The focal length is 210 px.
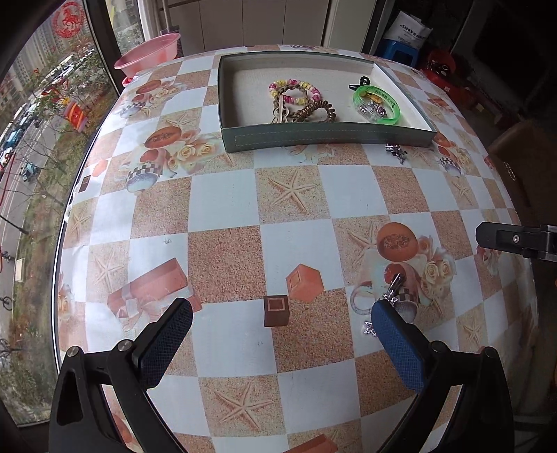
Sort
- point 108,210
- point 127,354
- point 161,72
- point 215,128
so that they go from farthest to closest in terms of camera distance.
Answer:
1. point 161,72
2. point 215,128
3. point 108,210
4. point 127,354

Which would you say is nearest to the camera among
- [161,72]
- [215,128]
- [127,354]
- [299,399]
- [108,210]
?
[127,354]

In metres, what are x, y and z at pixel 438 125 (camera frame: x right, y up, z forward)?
(0.300, 0.215, 0.284)

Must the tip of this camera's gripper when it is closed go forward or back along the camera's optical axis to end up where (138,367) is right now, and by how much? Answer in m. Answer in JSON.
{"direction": "back", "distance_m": 0.076}

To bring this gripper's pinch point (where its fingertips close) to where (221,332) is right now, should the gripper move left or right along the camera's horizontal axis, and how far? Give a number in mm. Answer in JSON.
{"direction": "left", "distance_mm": 48}

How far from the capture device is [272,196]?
201 mm

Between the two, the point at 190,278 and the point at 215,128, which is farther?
the point at 215,128

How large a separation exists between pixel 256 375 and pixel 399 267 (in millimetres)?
162

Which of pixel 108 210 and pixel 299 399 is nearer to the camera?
pixel 299 399

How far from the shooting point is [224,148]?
0.220m

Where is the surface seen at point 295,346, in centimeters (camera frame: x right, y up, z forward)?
(1.2, -8.7, 15.7)

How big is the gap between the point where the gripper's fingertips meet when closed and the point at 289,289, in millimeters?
44

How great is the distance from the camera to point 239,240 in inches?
7.28

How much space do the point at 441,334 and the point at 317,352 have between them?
14.0 centimetres

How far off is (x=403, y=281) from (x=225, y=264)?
0.167 meters

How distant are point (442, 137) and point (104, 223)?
51.8 cm

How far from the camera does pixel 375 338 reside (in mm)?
162

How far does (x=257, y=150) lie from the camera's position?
0.221 metres

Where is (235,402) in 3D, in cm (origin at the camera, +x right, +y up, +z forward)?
(-3.8, -13.5, 13.6)

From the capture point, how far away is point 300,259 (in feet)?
0.599

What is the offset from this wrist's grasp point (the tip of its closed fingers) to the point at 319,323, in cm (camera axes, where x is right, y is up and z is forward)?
(3.2, -3.5, 3.5)

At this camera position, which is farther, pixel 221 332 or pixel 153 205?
pixel 153 205

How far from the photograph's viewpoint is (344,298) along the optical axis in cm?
17.3

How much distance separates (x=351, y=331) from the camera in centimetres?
16.4

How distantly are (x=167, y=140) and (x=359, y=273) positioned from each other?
0.868ft

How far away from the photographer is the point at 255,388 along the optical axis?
0.468 ft

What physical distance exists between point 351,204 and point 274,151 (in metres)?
0.100
